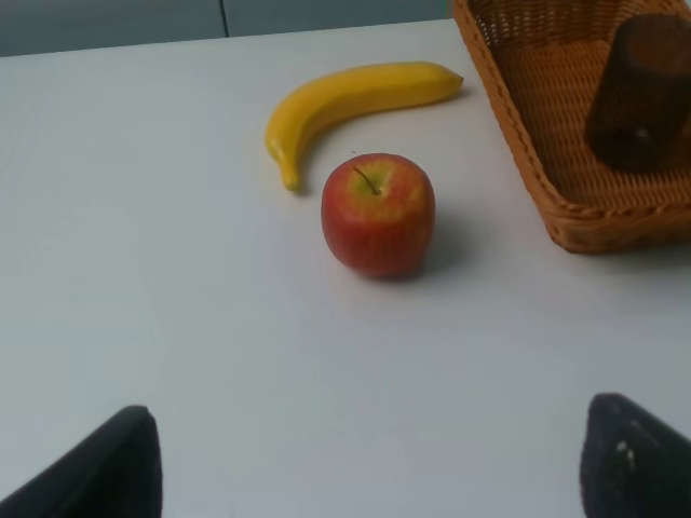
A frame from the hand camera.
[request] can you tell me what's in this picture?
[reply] a banana and an apple sit on a pale surface beside a brown woven basket with a dark cup-like object in it, and two dark gripper fingers show at the bottom.
[request] Estimate how far the dark brown cup seen at <639, 92> lies from the spot at <50, 325> in the physical scene.
[reply] 424 millimetres.
[request] Depth estimate for the spot at <640, 386>, please.
[reply] 417 millimetres.
[request] Measure how far the yellow banana seen at <351, 103> and the red apple seen at <378, 214> are from each other.
[reply] 168 millimetres.
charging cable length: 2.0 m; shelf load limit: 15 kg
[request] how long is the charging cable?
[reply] 2.0 m
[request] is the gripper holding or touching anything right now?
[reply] no, nothing
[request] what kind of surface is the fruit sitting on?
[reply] it's on a plain, smooth white tabletop.
